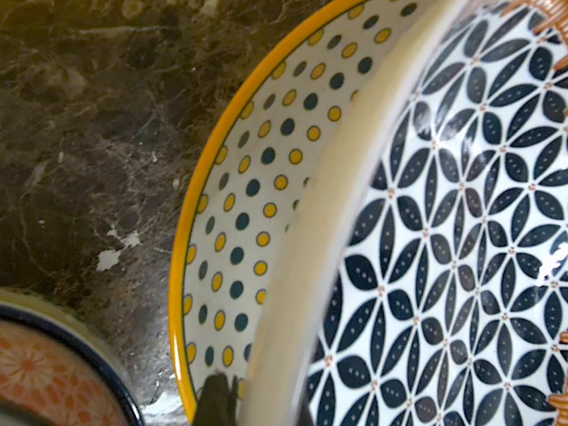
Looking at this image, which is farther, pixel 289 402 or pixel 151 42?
pixel 151 42

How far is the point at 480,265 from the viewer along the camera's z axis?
7.43 inches

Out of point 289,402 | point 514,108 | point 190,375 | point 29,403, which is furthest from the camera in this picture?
point 514,108

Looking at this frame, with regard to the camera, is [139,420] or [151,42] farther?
[151,42]

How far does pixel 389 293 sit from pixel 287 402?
83 millimetres

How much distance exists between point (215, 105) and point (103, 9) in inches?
2.21

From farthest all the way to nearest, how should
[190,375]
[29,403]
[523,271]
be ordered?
[523,271] → [190,375] → [29,403]

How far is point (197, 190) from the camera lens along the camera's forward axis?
0.461 ft

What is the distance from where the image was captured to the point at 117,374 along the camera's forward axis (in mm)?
145

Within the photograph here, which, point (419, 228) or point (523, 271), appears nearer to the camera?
point (419, 228)

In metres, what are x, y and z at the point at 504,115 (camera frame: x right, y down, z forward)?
(0.078, -0.033, 0.168)

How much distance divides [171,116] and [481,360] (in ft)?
0.500

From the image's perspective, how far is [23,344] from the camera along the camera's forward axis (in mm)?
127

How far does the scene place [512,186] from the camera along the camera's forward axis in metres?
0.188

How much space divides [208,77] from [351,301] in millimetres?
101

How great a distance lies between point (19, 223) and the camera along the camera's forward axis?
0.592 feet

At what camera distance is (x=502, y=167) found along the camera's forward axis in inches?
7.14

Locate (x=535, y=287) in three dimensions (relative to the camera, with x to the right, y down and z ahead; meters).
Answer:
(0.102, 0.027, 0.205)

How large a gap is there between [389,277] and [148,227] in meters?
0.100

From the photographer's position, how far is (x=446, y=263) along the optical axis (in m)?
0.171

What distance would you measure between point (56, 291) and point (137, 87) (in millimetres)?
86

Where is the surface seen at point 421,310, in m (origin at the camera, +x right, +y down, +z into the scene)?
(0.044, 0.029, 0.164)

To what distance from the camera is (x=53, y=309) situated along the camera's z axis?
0.476 ft
